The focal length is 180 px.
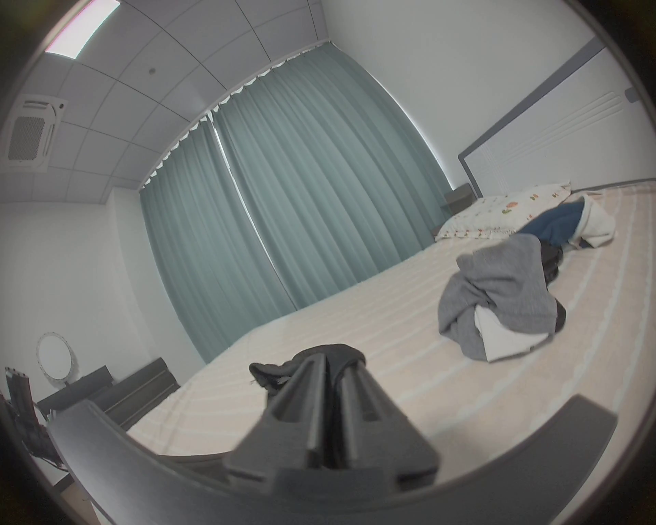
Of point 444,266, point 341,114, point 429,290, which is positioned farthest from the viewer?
point 341,114

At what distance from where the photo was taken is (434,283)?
53.6cm

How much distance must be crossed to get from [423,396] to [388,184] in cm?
145.7

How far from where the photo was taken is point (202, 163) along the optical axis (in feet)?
5.111

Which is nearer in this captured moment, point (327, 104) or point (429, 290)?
point (429, 290)

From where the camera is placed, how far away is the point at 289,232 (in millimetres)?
1498

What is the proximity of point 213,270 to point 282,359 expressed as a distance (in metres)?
1.523

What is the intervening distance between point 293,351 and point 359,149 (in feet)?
5.012

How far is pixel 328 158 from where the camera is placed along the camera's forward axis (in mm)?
1380

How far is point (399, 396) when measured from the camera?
0.223 m

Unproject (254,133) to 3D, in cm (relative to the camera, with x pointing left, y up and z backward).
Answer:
(72.9, 127.9, -144.1)

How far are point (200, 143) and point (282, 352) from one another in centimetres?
235.8

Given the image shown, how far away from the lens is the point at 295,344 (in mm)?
642

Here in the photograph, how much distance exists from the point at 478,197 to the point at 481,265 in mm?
1156

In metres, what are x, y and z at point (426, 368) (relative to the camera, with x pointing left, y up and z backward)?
(-0.168, -0.177, -0.248)

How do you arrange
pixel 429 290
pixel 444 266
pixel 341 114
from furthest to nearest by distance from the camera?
pixel 341 114 > pixel 444 266 > pixel 429 290

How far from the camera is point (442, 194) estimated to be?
4.234 feet

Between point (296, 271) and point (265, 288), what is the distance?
0.349 metres

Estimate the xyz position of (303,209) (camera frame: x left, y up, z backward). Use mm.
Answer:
(202, 453, -1459)

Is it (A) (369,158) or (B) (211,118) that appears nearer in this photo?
(A) (369,158)

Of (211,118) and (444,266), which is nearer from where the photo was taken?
(444,266)

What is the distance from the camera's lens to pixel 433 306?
0.417m

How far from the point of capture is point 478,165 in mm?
811
